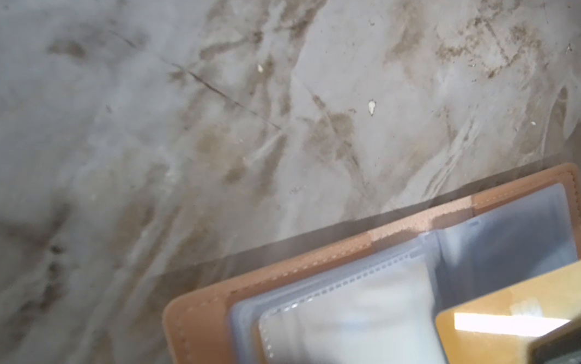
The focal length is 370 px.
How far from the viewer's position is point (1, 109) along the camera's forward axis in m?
0.093

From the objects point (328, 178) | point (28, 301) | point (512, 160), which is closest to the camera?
point (28, 301)

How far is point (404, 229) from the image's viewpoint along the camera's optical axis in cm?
11.3

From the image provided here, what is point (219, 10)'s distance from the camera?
0.355 feet

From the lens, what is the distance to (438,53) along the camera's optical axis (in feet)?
0.422

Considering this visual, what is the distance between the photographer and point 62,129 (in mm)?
96

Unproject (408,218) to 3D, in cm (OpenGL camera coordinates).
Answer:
(3.9, -1.1, -11.5)

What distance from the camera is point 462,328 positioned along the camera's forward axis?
10.4cm

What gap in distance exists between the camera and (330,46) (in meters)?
0.117

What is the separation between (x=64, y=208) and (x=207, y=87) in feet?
0.141

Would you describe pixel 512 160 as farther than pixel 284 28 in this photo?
Yes

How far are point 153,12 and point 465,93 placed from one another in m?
0.103

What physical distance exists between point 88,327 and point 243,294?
35 mm

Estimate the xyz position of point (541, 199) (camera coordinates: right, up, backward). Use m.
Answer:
(0.097, -0.006, -0.128)

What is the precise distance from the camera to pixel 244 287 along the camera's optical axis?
9.6 centimetres

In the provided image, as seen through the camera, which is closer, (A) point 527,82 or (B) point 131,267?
(B) point 131,267

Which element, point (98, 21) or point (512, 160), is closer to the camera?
point (98, 21)

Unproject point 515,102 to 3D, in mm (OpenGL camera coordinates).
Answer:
(91, 30, -138)

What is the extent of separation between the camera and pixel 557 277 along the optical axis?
0.317 feet

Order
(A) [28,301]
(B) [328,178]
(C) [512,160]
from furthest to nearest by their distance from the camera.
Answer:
(C) [512,160]
(B) [328,178]
(A) [28,301]

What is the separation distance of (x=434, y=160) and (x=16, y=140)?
0.375ft
